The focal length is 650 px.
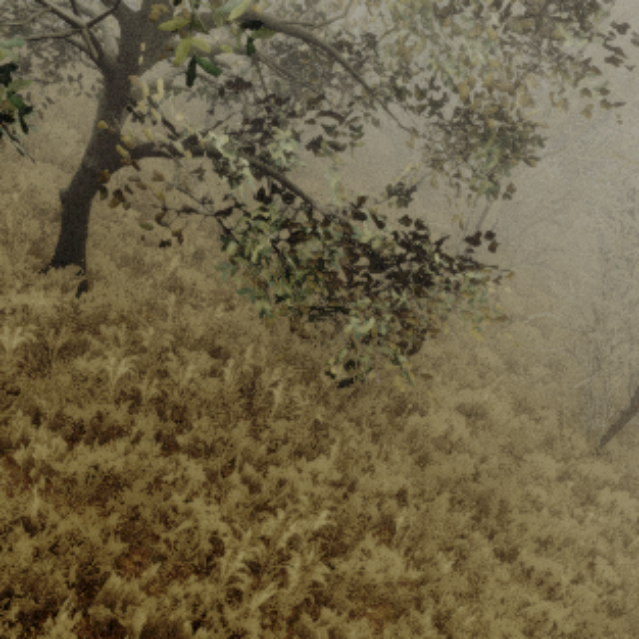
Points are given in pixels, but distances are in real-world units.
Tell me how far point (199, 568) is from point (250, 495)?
145 centimetres

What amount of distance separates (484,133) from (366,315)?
282cm

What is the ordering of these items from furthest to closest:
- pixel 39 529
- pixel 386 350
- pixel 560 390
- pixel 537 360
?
1. pixel 537 360
2. pixel 560 390
3. pixel 386 350
4. pixel 39 529

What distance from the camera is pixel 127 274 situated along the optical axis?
955 cm

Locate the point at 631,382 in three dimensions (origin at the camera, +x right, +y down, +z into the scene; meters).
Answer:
(5.09, 1.04, 10.05)

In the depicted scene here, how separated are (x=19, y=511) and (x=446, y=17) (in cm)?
641

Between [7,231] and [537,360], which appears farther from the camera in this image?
[537,360]

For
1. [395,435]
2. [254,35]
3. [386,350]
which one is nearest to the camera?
[254,35]

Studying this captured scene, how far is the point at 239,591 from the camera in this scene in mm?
5691

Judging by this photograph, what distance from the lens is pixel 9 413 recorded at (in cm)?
681

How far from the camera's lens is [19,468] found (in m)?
6.24

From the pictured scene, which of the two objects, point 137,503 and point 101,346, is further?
point 101,346

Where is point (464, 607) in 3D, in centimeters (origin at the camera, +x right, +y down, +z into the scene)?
(136, 268, 577)

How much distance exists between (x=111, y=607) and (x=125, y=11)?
5966mm

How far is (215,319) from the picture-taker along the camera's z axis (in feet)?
29.0

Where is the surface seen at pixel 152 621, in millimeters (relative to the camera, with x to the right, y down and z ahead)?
(-1280, 2373, 5116)

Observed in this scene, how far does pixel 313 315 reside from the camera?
7.14 m

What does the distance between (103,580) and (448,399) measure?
18.3 feet

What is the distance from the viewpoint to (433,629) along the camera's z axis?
567cm

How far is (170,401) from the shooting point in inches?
290

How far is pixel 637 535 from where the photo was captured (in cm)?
814

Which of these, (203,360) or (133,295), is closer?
(203,360)

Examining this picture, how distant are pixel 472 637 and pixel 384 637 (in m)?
0.95
